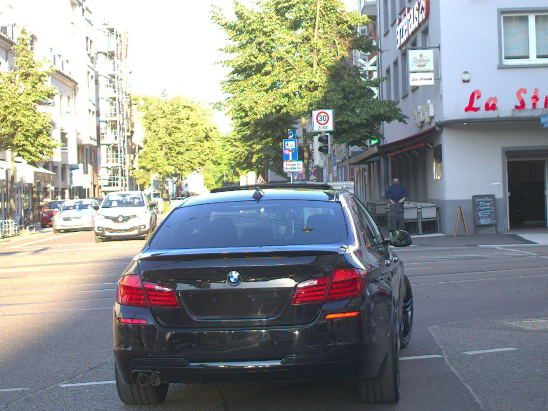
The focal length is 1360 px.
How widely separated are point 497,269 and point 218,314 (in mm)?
14156

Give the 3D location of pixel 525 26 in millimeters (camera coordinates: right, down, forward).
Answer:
(7262, -5135, 39415)

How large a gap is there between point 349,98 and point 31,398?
3219 cm

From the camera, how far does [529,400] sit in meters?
9.26

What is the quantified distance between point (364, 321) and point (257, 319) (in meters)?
0.63

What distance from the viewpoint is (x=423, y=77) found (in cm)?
4769

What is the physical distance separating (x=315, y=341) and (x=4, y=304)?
10.3 metres

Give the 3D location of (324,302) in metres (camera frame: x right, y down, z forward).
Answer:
(0.30, 0.57, 8.11)

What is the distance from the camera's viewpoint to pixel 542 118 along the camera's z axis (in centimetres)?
3713

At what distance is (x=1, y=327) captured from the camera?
14.6 meters

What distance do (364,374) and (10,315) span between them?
8996 millimetres

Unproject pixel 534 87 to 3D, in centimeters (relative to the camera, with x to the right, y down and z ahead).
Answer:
(716, -322, 3747)

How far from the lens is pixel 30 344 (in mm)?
12839

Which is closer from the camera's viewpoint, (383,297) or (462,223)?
(383,297)

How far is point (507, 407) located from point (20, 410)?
332 cm

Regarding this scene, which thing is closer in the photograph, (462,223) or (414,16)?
(462,223)

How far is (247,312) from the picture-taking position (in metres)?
8.07

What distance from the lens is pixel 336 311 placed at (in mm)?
8047

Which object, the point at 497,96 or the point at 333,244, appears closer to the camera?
the point at 333,244

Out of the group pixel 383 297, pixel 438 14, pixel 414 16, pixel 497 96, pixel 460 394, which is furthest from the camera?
pixel 414 16

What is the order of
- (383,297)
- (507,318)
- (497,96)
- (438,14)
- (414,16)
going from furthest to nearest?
(414,16) → (438,14) → (497,96) → (507,318) → (383,297)

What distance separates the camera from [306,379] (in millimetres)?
8000

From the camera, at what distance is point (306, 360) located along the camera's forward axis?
795 centimetres
